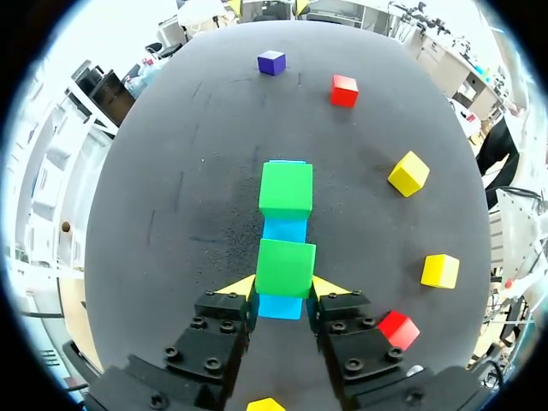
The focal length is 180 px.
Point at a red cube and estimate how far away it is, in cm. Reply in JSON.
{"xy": [345, 92], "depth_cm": 17.3}
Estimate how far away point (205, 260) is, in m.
0.153
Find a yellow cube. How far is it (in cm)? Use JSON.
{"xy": [409, 173], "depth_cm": 13.6}
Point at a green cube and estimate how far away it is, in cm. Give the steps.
Position in the image: (284, 273)
Endpoints: (256, 265), (313, 272)
Span in the image = √((313 - 256)² + (272 - 265)²) = 57 px
Actual span ≈ 2.9 cm
Depth = focal length · actual span / span in the image = 180 · 2.9 / 57 = 9.2 cm
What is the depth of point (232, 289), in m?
0.090
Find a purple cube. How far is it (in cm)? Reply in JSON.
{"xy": [271, 60], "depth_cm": 19.1}
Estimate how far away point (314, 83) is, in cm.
21.0
